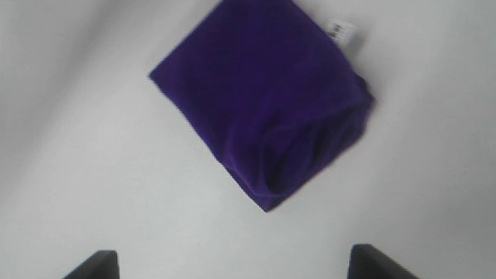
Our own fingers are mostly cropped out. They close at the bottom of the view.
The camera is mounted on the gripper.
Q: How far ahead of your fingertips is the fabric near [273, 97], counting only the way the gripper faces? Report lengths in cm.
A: 23.6 cm
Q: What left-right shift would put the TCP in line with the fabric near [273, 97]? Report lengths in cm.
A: Right: 4.0 cm
